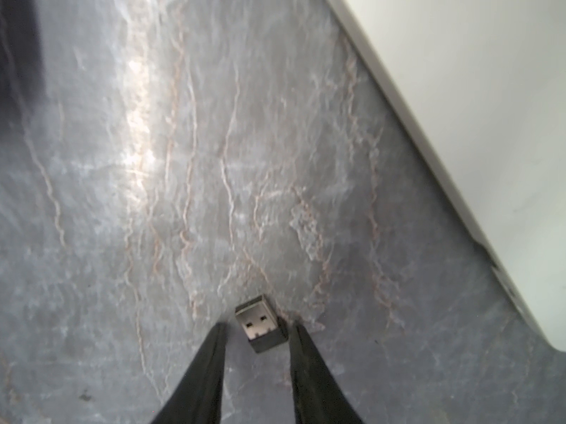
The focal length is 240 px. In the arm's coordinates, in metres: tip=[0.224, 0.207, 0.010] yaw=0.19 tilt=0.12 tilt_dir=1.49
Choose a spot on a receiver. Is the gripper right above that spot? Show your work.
Receiver: at (261, 329)
Where the gripper would land: (256, 341)
Error right in the picture ≈ 0.002 m
Error up in the picture ≈ 0.008 m
Picture right, in the arm's axes = (cos(yaw), sin(yaw)) = (cos(0.19), sin(0.19)) = (0.982, 0.189)
Picture up, in the arm's axes = (-sin(yaw), cos(yaw)) = (-0.189, 0.982)
Move = error right · picture right + error up · picture up = 0.002 · (0.982, 0.189) + 0.008 · (-0.189, 0.982) = (0.000, 0.008) m
New position = tip + move = (0.224, 0.207) + (0.000, 0.008) = (0.224, 0.215) m
Length of the move = √(0.000² + 0.008²) = 0.008 m
Lined up (within 0.02 m)? 0.008 < 0.02, so yes
